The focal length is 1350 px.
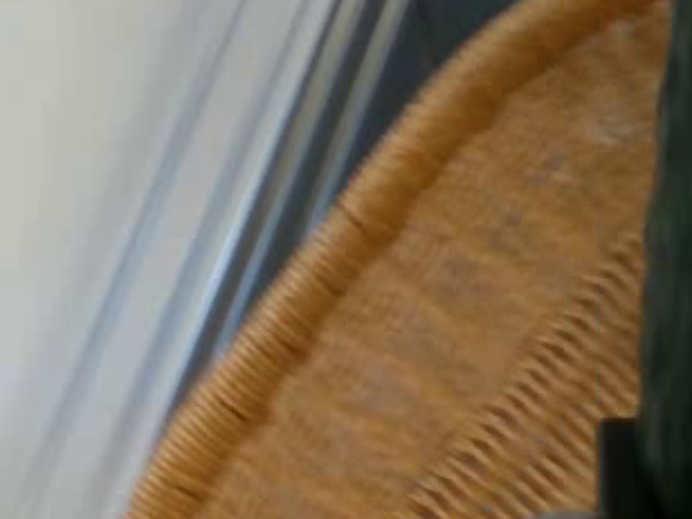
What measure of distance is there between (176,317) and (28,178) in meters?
0.083

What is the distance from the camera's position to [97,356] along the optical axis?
0.534 meters

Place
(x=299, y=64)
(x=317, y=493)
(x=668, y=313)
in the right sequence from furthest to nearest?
(x=299, y=64)
(x=317, y=493)
(x=668, y=313)

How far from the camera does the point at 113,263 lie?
1.782 ft

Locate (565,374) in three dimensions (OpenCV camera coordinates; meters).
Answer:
(0.067, 0.035, 0.411)

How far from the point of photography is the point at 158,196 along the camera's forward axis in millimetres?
540

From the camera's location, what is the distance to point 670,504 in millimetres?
150

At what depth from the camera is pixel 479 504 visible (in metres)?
0.417

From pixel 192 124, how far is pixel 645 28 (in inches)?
8.79

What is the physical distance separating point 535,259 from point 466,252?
2.2 cm

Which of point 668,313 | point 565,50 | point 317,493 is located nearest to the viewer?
point 668,313

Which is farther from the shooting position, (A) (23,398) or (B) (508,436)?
(A) (23,398)

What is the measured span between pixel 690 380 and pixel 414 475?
0.938 feet

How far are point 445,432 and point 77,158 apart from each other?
0.213 metres

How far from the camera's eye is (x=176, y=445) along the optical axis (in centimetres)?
39.8

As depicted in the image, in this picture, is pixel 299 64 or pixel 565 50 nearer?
pixel 565 50

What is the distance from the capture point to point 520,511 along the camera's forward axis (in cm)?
41.0

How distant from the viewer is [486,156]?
1.295 feet

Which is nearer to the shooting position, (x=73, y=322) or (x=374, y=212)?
(x=374, y=212)

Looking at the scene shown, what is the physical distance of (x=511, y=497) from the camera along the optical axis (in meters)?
0.413

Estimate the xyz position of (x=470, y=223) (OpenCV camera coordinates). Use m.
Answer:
(0.037, -0.011, 0.402)

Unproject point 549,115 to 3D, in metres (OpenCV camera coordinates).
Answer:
(0.059, -0.042, 0.390)

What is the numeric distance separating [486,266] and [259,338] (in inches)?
2.82
